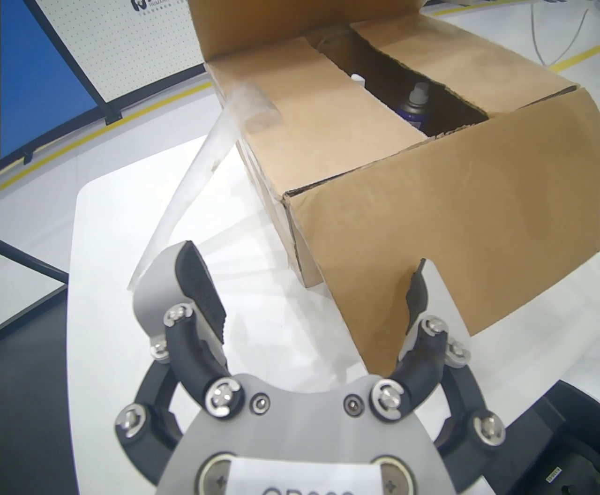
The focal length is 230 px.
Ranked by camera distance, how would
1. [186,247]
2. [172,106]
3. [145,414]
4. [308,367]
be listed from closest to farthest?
1. [145,414]
2. [186,247]
3. [308,367]
4. [172,106]

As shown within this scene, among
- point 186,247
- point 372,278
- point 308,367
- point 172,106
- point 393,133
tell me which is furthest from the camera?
point 172,106

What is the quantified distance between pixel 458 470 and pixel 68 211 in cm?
189.6

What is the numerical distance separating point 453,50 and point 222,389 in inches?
14.55

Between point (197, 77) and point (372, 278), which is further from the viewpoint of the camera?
point (197, 77)

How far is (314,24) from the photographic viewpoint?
0.848 feet

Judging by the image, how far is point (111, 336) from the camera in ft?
0.860

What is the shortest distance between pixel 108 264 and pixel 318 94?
360 mm

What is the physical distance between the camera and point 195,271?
10.1 centimetres

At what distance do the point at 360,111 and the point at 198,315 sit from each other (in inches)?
7.28

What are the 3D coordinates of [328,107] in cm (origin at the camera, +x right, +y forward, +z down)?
(2.0, 18.1, -11.6)

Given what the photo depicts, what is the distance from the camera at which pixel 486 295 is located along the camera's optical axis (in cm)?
14.2

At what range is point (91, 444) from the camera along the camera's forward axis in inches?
8.17

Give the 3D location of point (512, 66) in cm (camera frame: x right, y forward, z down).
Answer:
(22.0, 20.9, -19.2)

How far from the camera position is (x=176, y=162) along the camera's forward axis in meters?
0.408

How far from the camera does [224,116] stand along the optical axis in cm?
17.9

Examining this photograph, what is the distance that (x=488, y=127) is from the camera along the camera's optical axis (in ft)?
0.505

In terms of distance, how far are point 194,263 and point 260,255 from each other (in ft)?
0.649

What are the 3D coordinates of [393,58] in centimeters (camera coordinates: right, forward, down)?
(9.8, 23.5, -20.8)

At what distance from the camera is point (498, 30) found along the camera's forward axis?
194.6 cm

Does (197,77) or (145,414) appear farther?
(197,77)

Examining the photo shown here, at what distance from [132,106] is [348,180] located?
2.409m

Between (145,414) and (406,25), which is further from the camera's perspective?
(406,25)
